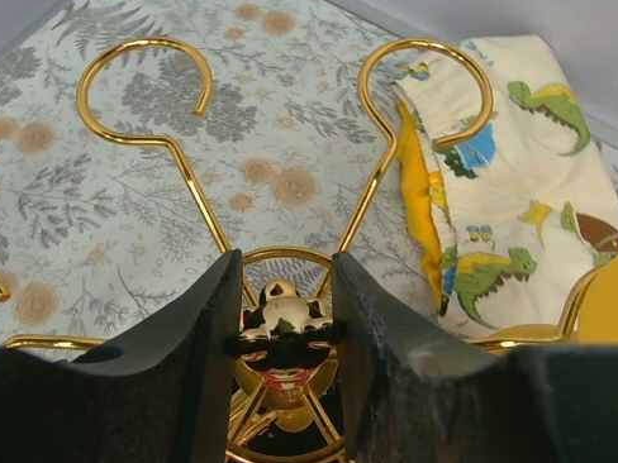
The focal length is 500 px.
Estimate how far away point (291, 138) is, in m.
0.525
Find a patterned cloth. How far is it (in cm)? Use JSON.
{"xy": [516, 208], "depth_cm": 44.6}
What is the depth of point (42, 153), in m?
0.514
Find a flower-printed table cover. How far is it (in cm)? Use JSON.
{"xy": [90, 227], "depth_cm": 48.0}
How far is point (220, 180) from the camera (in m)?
0.503
